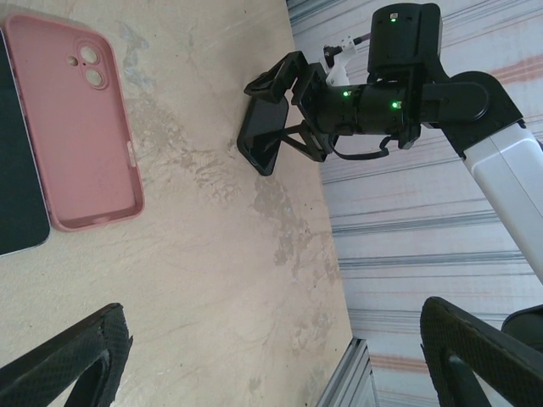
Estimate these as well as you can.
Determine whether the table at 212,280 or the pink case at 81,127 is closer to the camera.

The pink case

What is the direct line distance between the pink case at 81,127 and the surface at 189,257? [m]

0.149 metres

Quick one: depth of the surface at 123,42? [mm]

292 millimetres

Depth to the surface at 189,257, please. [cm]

32.5 centimetres

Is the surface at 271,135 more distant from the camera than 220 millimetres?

Yes

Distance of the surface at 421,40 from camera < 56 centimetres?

Yes

